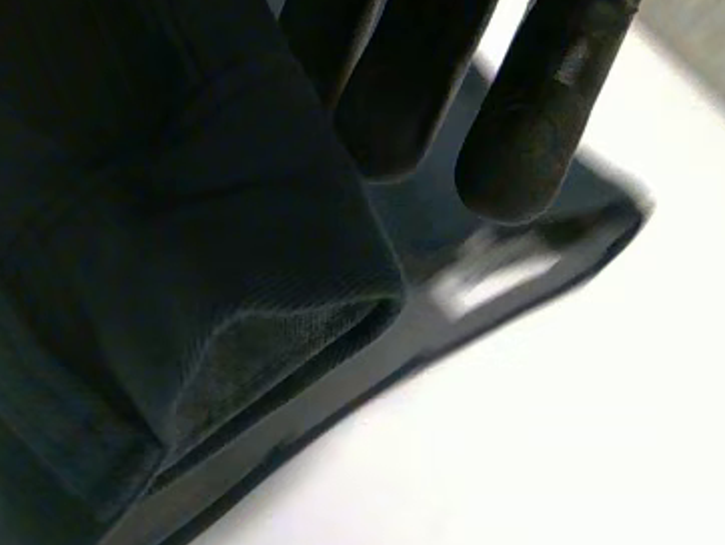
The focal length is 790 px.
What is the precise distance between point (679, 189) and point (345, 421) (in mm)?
336

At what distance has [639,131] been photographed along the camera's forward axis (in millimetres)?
564

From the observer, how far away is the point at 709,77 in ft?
2.201

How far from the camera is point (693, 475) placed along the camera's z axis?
1.309 ft

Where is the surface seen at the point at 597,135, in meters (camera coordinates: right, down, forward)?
(0.152, -0.090, 0.528)

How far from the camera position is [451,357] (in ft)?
1.177

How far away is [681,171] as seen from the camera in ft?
1.841

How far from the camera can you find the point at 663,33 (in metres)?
0.679

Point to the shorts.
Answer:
(33,245)

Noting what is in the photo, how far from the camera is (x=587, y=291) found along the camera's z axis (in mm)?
435

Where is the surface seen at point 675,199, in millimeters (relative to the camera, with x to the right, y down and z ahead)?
(201, -49, 535)

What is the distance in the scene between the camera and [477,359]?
36.7 centimetres
